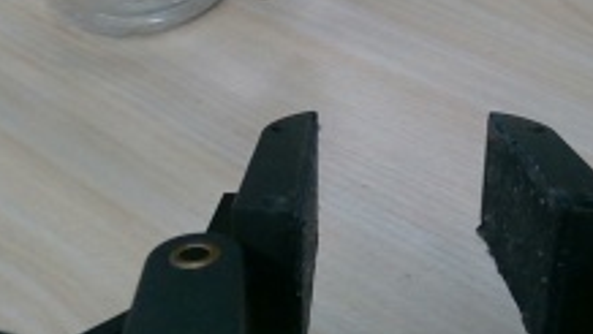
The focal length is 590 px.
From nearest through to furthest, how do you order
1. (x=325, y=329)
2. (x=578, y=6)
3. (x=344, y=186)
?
(x=325, y=329) < (x=344, y=186) < (x=578, y=6)

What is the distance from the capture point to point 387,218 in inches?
6.38

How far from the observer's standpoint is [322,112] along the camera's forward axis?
18.4 centimetres

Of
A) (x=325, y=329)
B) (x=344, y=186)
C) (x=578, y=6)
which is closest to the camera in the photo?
(x=325, y=329)

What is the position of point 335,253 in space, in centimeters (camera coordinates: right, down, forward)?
(1.1, 2.3, 15.9)

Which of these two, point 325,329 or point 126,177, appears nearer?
point 325,329

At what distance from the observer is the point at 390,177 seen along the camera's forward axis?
0.552ft

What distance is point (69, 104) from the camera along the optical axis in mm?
201

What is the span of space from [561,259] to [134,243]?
126 mm

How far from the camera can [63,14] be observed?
0.702ft

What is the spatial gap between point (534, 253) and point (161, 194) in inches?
4.79

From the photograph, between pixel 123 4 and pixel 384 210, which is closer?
pixel 384 210

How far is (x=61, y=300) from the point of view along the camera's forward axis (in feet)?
0.54

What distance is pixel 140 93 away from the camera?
0.652ft

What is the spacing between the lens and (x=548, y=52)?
18.4cm

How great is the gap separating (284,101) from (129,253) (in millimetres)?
64

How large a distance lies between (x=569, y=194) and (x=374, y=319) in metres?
0.09

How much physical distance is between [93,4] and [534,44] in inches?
5.80

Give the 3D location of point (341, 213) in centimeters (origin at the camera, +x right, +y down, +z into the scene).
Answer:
(1.3, 1.3, 16.5)

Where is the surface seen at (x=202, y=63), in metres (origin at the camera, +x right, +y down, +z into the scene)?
(-0.031, -0.035, 0.202)

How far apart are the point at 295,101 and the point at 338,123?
0.02 m

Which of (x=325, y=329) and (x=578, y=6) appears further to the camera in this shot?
(x=578, y=6)

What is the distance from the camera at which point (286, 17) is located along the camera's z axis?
0.21 meters
